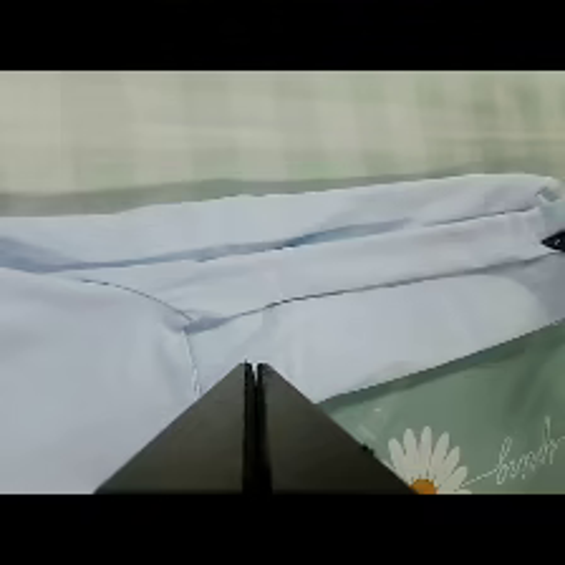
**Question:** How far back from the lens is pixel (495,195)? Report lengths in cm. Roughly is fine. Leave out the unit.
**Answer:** 54

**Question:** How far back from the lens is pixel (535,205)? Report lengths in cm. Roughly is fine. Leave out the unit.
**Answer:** 57

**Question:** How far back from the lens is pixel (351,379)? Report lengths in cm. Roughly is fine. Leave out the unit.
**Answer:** 45

